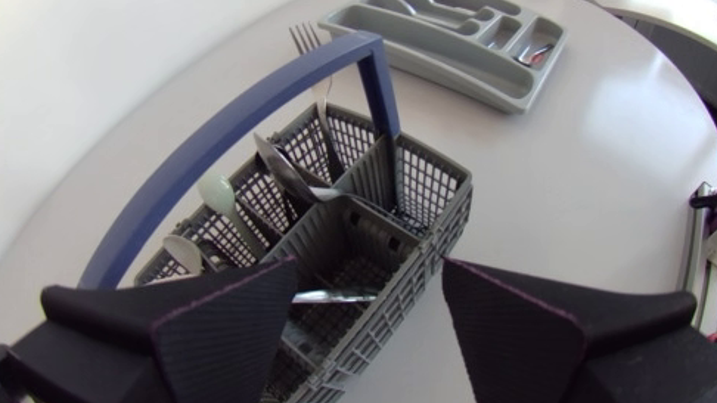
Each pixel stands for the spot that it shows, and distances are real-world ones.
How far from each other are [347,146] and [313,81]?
149mm

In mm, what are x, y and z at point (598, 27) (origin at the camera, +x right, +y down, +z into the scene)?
(520, -368, 513)

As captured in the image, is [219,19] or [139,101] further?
[219,19]

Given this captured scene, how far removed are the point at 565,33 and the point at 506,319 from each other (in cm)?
59.5

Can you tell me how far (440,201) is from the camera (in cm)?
26.5

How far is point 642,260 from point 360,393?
322mm

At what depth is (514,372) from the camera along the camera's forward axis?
0.06 m

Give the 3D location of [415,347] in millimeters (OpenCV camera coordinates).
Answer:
(48, 128, 270)

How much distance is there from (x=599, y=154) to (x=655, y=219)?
0.377 ft

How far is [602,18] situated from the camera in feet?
1.76

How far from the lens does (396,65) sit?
46.9 centimetres

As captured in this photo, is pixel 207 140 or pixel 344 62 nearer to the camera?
pixel 207 140

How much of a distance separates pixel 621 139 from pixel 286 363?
48.6cm

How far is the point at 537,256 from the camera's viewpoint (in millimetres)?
295

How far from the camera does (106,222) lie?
1.308ft

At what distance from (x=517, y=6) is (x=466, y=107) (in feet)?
0.92

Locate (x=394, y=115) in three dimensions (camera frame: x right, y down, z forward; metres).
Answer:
(0.025, -0.060, 0.228)

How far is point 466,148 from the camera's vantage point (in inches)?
14.92

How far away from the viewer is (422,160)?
0.25m

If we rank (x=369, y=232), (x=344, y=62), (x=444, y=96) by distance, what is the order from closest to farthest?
1. (x=344, y=62)
2. (x=369, y=232)
3. (x=444, y=96)

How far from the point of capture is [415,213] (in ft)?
1.00

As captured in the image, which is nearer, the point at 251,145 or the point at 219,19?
the point at 251,145

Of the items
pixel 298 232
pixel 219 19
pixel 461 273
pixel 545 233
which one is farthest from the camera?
pixel 219 19
